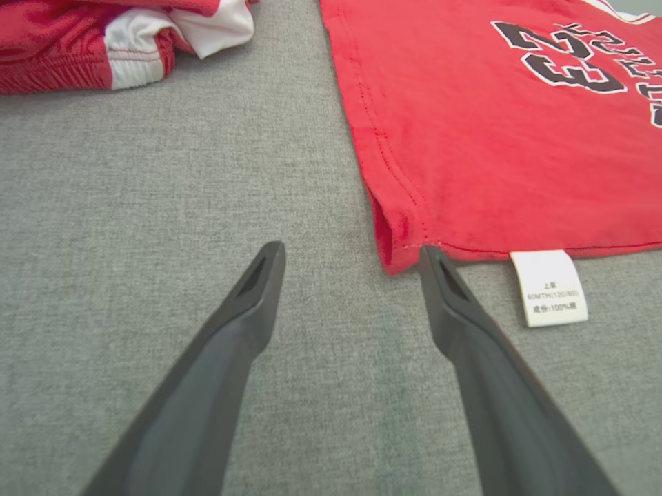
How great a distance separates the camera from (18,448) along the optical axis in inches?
3.60

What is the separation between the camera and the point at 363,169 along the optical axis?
0.486ft

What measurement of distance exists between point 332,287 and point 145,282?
0.07 m

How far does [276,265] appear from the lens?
0.313 ft

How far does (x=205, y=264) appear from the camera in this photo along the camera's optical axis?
12.2 cm

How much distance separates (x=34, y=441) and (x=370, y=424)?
9.7 cm

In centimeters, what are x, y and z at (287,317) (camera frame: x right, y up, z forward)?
(-1.5, -2.4, 11.8)

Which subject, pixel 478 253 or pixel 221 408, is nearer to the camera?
pixel 221 408

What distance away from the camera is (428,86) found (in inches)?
7.46

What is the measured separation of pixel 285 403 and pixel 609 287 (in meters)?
0.15

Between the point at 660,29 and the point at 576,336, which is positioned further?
the point at 660,29

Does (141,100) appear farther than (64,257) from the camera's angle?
Yes

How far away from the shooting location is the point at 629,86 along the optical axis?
228 millimetres

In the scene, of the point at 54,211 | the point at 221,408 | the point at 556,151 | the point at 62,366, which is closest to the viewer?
the point at 221,408

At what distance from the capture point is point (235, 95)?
0.16 metres

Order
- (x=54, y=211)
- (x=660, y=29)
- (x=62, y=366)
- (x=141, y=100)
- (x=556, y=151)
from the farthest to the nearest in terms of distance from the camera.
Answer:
(x=660, y=29) > (x=556, y=151) > (x=141, y=100) > (x=54, y=211) > (x=62, y=366)

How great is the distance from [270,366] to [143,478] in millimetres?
60

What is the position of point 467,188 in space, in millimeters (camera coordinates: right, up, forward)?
(63, 28, 152)

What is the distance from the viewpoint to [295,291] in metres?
0.12

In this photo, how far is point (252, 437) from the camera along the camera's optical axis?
4.02 inches

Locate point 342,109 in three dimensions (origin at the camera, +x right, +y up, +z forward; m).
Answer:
(0.006, 0.071, 0.170)

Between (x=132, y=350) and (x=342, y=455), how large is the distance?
0.07 m
